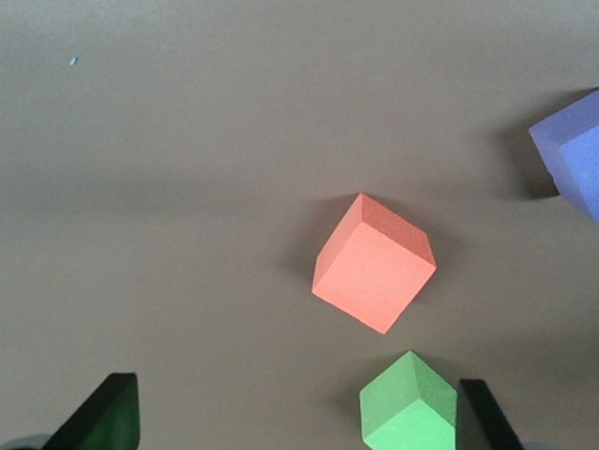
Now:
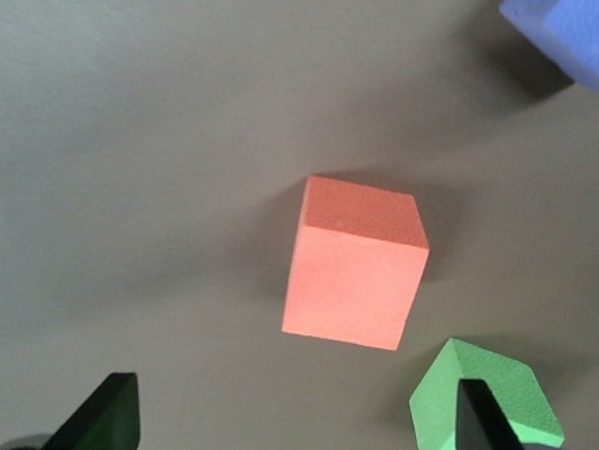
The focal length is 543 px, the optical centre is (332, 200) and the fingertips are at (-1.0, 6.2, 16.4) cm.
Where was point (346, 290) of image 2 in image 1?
[369, 277]
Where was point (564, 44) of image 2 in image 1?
[568, 165]
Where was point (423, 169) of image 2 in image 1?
[439, 218]
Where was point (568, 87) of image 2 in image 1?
[555, 197]
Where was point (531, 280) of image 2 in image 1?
[482, 325]
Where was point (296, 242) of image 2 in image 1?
[336, 234]
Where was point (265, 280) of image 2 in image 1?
[296, 258]
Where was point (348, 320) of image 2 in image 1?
[361, 300]
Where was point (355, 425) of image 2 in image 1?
[309, 400]
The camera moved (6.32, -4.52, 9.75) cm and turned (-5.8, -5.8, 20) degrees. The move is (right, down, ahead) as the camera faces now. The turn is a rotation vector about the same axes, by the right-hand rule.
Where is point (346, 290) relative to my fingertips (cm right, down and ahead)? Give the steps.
Same point in image 1: (369, 277)
Lens distortion: small
With the camera's turn undone = (369, 277) rotated by (5.8, 5.8, -20) degrees = (438, 196)
Shift in y = 196 - 290 = -94 px
Pixels from centre = 196 - 200 = -4 px
Depth = (focal length * move down - pixels from centre * move ahead) / shift = (543 * (-4.52) - (-4) * 9.75) / (-94) = (-2454.36 - (-39)) / (-94) = -2415.36 / (-94) = 25.7 cm
Right of the camera = (x - centre x) * depth / focal length = (346 - 332) * 25.7 / 543 = 0.7 cm
Down from the camera = (y - centre y) * depth / focal length = (290 - 200) * 25.7 / 543 = 4.3 cm
Offset = (right, down, depth) - fingertips = (0.7, 4.3, 25.7) - (-1.0, 6.2, 16.4) = (1.7, -1.9, 9.3) cm
Between the fingers? no
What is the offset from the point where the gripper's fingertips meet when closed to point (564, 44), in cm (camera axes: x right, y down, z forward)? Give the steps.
Same point in image 1: (568, 165)
Lens distortion: small
With the camera's turn undone = (568, 165) rotated by (5.8, 5.8, -20) degrees = (603, 13)
Shift in x = 603 - 564 = 39 px
Pixels from centre = 603 - 332 = 271 px
Depth = (focal length * move right - pixels from centre * move ahead) / shift = (543 * 6.32 - 271 * 9.75) / 39 = (3431.76 - 2642.25) / 39 = 789.51 / 39 = 20.2 cm
Right of the camera = (x - centre x) * depth / focal length = (564 - 332) * 20.2 / 543 = 8.6 cm
Down from the camera = (y - centre y) * depth / focal length = (44 - 200) * 20.2 / 543 = -5.8 cm
Offset = (right, down, depth) - fingertips = (8.6, -5.8, 20.2) - (-1.0, 6.2, 16.4) = (9.6, -12.0, 3.8) cm
Between the fingers? no
